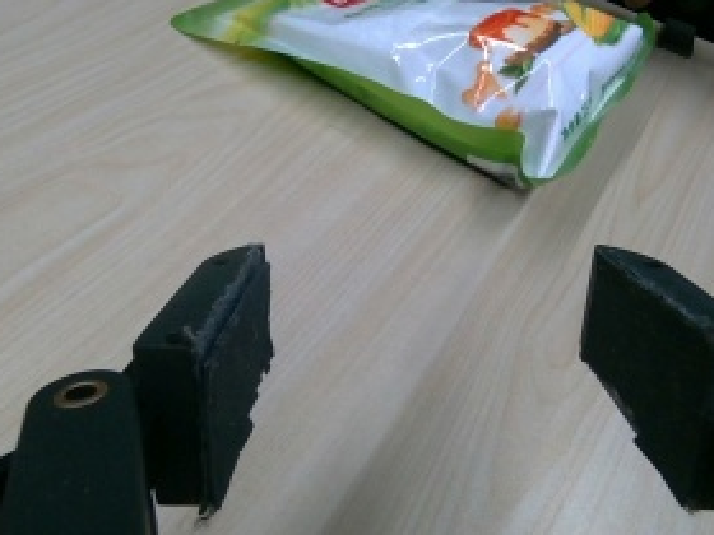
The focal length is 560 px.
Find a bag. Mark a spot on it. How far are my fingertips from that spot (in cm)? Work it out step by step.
Where the fingertips would meet: pixel (427, 286), depth ~ 11.4 cm
Bag: pixel (439, 47), depth ~ 23.8 cm
Forward = object depth - fingertip depth = 23.8 - 11.4 = 12.4 cm
Right of the fingertips ~ 1.6 cm
Down from the fingertips ~ -9.5 cm
Total distance = sqrt(forward**2 + right**2 + down**2) = sqrt(12.4**2 + 1.6**2 + (-9.5)**2) = 15.7 cm
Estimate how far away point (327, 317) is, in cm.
18.2
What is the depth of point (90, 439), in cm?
5.9
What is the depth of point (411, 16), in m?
0.251
